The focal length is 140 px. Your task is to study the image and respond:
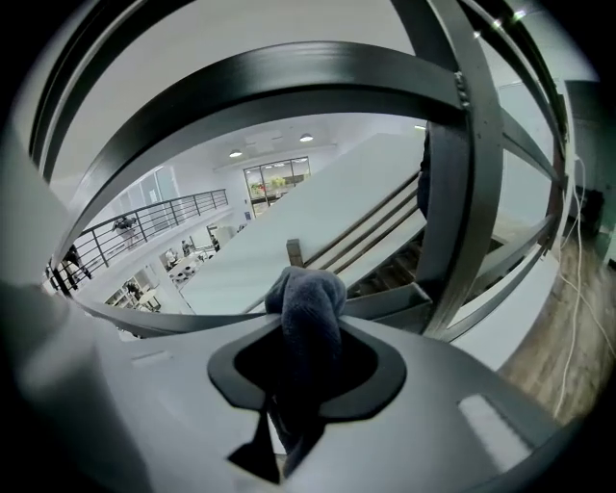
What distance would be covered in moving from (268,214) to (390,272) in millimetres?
1565

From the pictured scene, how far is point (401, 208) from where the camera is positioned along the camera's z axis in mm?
1508

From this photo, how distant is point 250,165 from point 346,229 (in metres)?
7.260

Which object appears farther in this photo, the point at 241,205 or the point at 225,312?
the point at 241,205

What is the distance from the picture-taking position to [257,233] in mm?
1611

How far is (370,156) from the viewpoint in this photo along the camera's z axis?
1.335 metres

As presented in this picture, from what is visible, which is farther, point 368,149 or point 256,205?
point 256,205

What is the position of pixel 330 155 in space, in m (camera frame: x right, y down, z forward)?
(0.973, -4.292, 6.611)

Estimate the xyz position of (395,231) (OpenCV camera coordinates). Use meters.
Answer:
(1.002, -0.110, 1.582)

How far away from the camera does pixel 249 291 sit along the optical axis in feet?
6.217

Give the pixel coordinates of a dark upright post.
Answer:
(462, 193)

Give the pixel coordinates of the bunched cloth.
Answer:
[308, 308]

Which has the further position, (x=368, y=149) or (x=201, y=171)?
(x=201, y=171)

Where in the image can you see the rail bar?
(404,300)

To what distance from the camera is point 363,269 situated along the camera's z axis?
1739 mm

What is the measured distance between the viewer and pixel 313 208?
1524 mm

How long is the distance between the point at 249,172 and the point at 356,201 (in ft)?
23.860

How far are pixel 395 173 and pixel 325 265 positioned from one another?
133.2 cm

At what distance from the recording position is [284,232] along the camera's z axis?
1614mm

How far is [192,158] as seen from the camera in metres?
4.207
